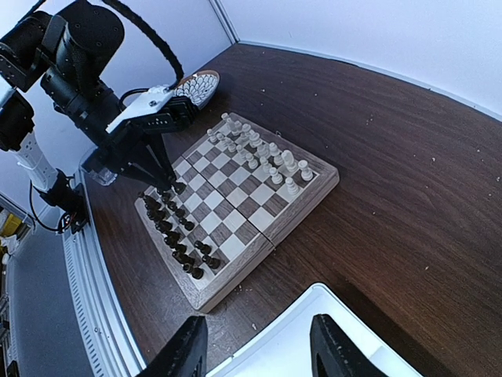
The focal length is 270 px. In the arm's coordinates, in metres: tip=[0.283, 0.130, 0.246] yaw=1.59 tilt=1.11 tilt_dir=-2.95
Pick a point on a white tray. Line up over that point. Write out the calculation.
White tray: pixel (278, 353)
Spot straight below the gripper: (328, 349)
Error right in the picture ≈ -0.061 m
Error up in the picture ≈ 0.002 m
Picture right, in the arm's axes = (cos(yaw), sin(yaw)) = (cos(1.59), sin(1.59)) = (-0.019, 1.000)
Picture up, in the arm's axes = (-sin(yaw), cos(yaw)) = (-1.000, -0.019)
Move = error right × picture right + error up × picture up = -0.061 × (-0.019, 1.000) + 0.002 × (-1.000, -0.019) = (-0.001, -0.061) m
Target = tip + move = (0.283, 0.130) + (-0.001, -0.061) = (0.282, 0.069) m
Length of the move = √((-0.001)² + (-0.061)²) = 0.061 m
Lined up already (within 0.02 m)? 0.061 ≥ 0.02, so no
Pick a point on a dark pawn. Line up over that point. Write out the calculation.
Dark pawn: pixel (213, 263)
Spot straight below the gripper: (328, 349)
Error right in the picture ≈ -0.140 m
Error up in the picture ≈ 0.126 m
Picture right, in the arm's axes = (cos(yaw), sin(yaw)) = (cos(1.59), sin(1.59)) = (-0.019, 1.000)
Picture up, in the arm's axes = (-sin(yaw), cos(yaw)) = (-1.000, -0.019)
Move = error right × picture right + error up × picture up = -0.140 × (-0.019, 1.000) + 0.126 × (-1.000, -0.019) = (-0.123, -0.142) m
Target = tip + move = (0.283, 0.130) + (-0.123, -0.142) = (0.160, -0.012) m
Length of the move = √((-0.123)² + (-0.142)²) = 0.188 m
Lined up already (within 0.02 m)? 0.188 ≥ 0.02, so no
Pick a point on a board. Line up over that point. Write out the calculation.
Board: pixel (243, 215)
Spot straight below the gripper: (328, 349)
Error right in the picture ≈ -0.097 m
Error up in the picture ≈ 0.198 m
Picture right, in the arm's axes = (cos(yaw), sin(yaw)) = (cos(1.59), sin(1.59)) = (-0.019, 1.000)
Picture up, in the arm's axes = (-sin(yaw), cos(yaw)) = (-1.000, -0.019)
Move = error right × picture right + error up × picture up = -0.097 × (-0.019, 1.000) + 0.198 × (-1.000, -0.019) = (-0.196, -0.101) m
Target = tip + move = (0.283, 0.130) + (-0.196, -0.101) = (0.087, 0.029) m
Length of the move = √((-0.196)² + (-0.101)²) = 0.220 m
Lined up already (within 0.02 m)? 0.220 ≥ 0.02, so no
